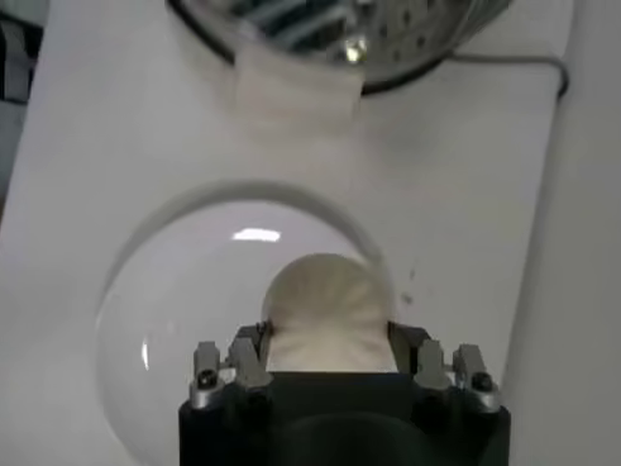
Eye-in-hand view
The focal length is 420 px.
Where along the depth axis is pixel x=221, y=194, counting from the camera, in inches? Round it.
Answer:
17 inches
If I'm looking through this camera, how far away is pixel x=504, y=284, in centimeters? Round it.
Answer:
50 centimeters
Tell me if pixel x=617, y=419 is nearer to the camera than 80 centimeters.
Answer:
Yes
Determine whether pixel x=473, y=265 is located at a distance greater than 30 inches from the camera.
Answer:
No
